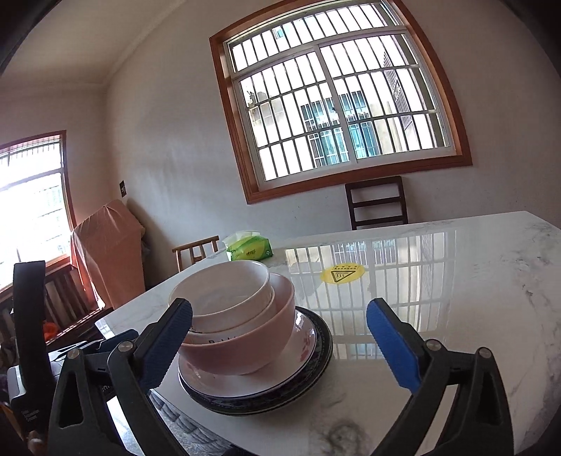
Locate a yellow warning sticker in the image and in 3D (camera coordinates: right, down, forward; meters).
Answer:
[342,274], at (0.134, 0.077, 0.446)

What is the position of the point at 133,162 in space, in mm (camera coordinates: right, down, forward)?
(-1714, -889, 1982)

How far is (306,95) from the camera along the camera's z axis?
52.35 inches

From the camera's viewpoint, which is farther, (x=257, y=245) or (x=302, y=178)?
(x=302, y=178)

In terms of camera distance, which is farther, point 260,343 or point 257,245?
point 257,245

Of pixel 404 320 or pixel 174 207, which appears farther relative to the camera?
pixel 174 207

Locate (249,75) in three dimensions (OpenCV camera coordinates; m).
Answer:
(-0.249, -1.319, 1.368)

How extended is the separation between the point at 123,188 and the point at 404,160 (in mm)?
3001

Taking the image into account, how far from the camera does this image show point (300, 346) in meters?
0.220

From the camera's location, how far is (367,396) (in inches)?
6.26

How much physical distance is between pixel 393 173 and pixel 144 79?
269.1cm

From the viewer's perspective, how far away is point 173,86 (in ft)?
4.854

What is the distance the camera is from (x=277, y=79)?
1.356 m

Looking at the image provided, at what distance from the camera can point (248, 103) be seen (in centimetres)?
149.7

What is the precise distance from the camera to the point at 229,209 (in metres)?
1.618

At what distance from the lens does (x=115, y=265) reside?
1709mm

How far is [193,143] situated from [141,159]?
877mm
